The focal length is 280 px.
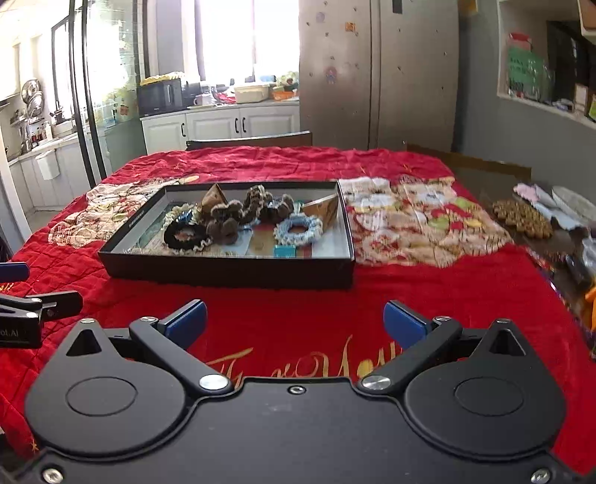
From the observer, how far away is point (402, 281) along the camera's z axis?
29.8 centimetres

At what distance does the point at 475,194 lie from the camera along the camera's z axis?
533 mm

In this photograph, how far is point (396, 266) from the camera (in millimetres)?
323

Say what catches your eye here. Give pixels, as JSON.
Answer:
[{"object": "pale plate", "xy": [574, 201]}]

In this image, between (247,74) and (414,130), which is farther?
(247,74)

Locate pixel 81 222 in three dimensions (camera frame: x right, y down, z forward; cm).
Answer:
(-43.9, -2.4, 44.3)

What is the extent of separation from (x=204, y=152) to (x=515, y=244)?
0.786 metres

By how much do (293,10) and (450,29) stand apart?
130.3 cm

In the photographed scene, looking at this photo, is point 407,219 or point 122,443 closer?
point 122,443

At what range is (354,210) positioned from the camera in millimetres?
447

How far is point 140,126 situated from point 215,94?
74.4cm

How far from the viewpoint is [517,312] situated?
0.235 m

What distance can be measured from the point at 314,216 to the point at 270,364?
0.220 meters

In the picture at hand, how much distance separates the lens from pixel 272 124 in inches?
72.45

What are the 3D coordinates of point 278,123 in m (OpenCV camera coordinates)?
(-0.129, -0.780, 1.832)

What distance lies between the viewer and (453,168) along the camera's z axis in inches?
27.26

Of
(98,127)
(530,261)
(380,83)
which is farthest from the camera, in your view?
(98,127)

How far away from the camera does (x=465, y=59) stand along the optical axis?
45.02 inches
